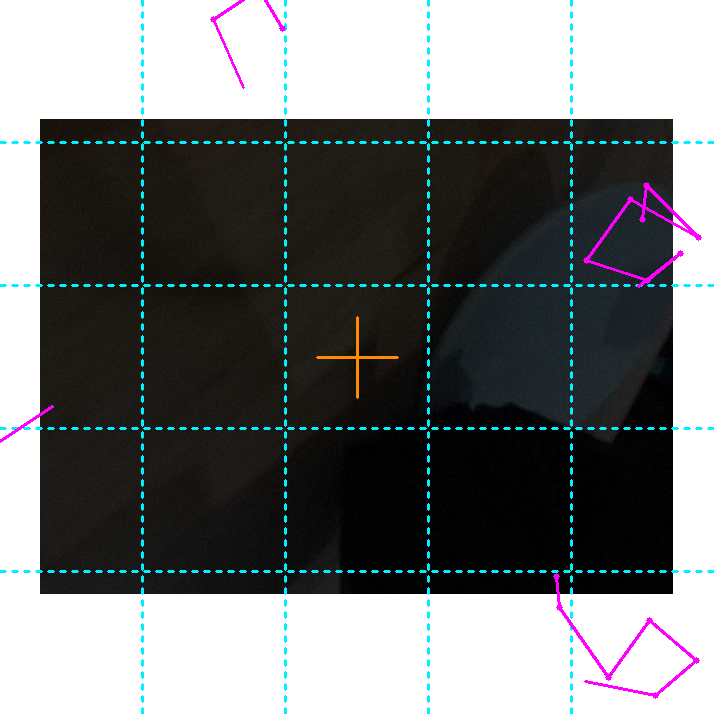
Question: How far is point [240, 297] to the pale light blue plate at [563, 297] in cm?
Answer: Around 12.1 centimetres.

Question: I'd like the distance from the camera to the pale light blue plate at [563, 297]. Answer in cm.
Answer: About 19.7 centimetres from the camera.

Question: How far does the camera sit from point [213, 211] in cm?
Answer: Roughly 9.8 centimetres.

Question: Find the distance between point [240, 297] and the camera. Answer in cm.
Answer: I'd say 11.0 centimetres.

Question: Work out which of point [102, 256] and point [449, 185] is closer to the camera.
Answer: Should be point [102, 256].

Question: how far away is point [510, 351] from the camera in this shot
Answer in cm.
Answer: The depth is 19.7 centimetres.

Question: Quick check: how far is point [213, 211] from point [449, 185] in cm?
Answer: Looks like 8.5 centimetres.

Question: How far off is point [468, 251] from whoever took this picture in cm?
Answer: Roughly 18.2 centimetres.

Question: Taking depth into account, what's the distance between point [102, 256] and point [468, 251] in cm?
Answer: roughly 11.9 centimetres

